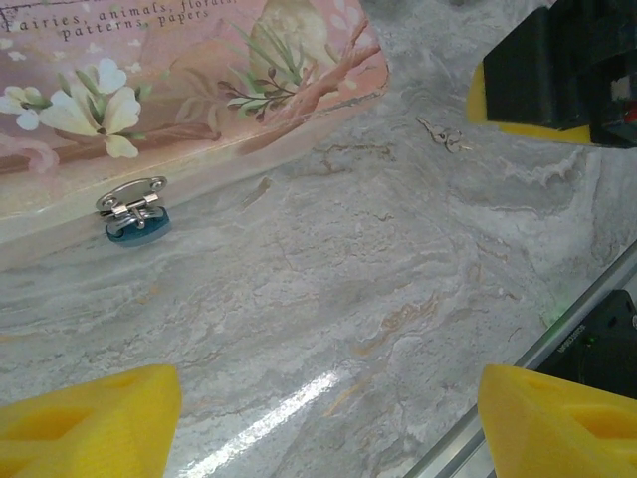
What's the along-axis gap between the gripper tips and the box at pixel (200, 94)? Answer: ~72 mm
Say the move that gets the fingers lined up with the box. Answer: 43 mm to the left; 58 mm up
